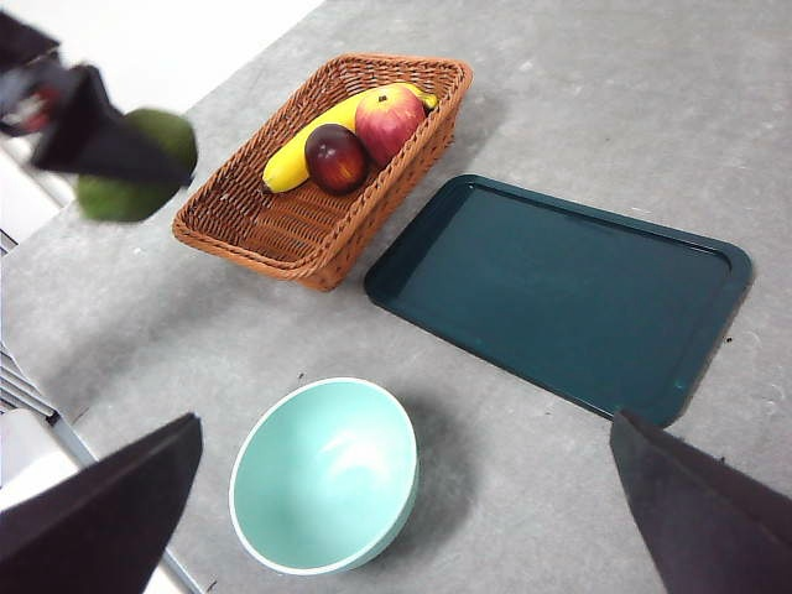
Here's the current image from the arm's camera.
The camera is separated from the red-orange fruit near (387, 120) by 0.519 metres.
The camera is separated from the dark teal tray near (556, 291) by 0.428 metres.
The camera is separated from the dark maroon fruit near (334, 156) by 0.524 metres.
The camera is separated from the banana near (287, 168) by 0.560 metres.
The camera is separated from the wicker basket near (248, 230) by 0.573 metres.
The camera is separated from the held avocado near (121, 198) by 0.352 metres.
